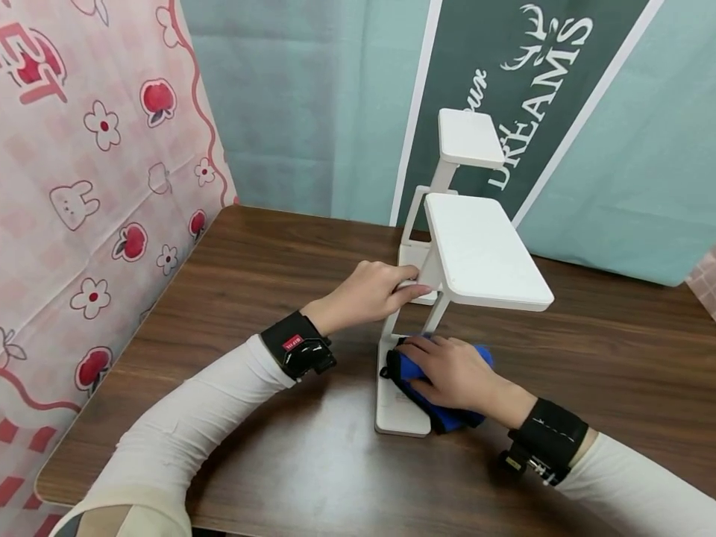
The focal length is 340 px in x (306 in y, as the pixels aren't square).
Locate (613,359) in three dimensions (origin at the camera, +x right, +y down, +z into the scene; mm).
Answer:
(419, 165, 572)

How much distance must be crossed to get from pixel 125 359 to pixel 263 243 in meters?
0.32

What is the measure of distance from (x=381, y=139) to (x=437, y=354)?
41.7 centimetres

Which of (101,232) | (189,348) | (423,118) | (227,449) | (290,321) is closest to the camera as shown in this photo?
(290,321)

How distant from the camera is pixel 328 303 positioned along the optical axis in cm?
40.1

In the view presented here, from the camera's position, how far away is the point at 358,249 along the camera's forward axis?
2.331ft

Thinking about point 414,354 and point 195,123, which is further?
point 195,123

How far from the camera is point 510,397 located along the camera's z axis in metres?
0.39

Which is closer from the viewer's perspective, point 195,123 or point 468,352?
point 468,352

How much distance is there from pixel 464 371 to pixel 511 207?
42.0cm

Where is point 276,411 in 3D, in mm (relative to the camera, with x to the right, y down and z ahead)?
(-109, 212, 459)

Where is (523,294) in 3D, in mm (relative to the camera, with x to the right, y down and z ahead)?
(110, 19, 229)

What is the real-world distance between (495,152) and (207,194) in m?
0.57

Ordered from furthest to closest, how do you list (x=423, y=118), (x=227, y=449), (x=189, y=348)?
(x=423, y=118) > (x=189, y=348) > (x=227, y=449)

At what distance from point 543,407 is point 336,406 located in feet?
0.83

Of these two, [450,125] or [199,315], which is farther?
[199,315]

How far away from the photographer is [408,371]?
0.45 m

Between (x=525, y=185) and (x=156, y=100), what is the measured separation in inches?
25.42

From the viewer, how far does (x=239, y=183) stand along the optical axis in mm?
714

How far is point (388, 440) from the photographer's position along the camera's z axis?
451mm

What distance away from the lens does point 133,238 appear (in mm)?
534

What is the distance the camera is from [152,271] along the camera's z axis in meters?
0.59

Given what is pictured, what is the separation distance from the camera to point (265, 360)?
358mm
